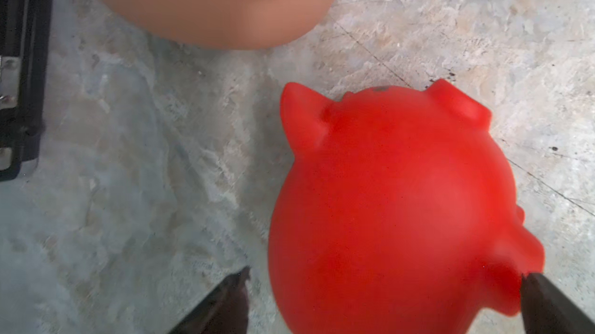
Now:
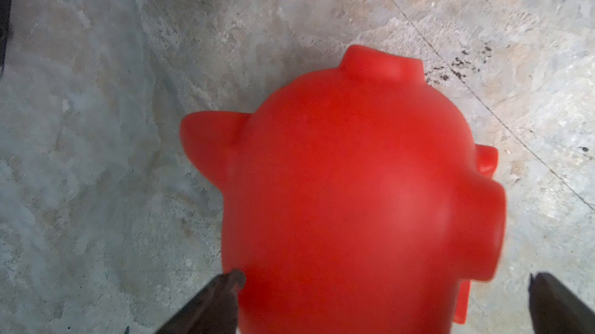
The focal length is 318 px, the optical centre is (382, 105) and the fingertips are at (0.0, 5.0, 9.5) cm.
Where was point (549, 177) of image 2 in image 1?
[527, 179]
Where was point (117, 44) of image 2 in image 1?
[134, 122]
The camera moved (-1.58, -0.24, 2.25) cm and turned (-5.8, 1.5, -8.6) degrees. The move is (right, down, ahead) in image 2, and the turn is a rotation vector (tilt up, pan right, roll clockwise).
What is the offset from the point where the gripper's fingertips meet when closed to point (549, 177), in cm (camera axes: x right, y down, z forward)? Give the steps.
Same point in image 1: (527, 179)
Lens distortion: small
With the camera's turn undone = (527, 179) rotated by (5.8, -1.5, 8.6) degrees = (504, 165)
Shift in x = 504 − 549 = -45 px
Pixels from centre = 504 − 382 = 122 px
Depth = (focal length × move right − pixels from centre × move ahead) ÷ shift = (318 × (-1.58) − 122 × 2.25) ÷ (-45) = (-502.44 − 274.5) ÷ (-45) = -776.94 ÷ (-45) = 17.3 cm
Right of the camera ≈ 9.2 cm
Down from the camera ≈ 3.7 cm
Offset = (right, down, depth) − fingertips = (9.2, 3.7, 17.3) − (0.0, 5.0, 9.5) = (9.2, -1.3, 7.8) cm
Between the fingers? no
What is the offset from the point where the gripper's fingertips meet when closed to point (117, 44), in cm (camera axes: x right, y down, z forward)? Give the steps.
Same point in image 1: (134, 122)
Lens distortion: small
With the camera's turn undone = (134, 122) rotated by (5.8, -1.5, 8.6) degrees = (122, 51)
Shift in y = 51 − 44 = 7 px, too small to triangulate
Depth by eye ≈ 19.6 cm
Right of the camera ≈ -16.3 cm
Down from the camera ≈ -3.5 cm
Offset = (right, down, depth) − fingertips = (-16.3, -3.5, 19.6) − (0.0, 5.0, 9.5) = (-16.3, -8.5, 10.1) cm
Between the fingers? no
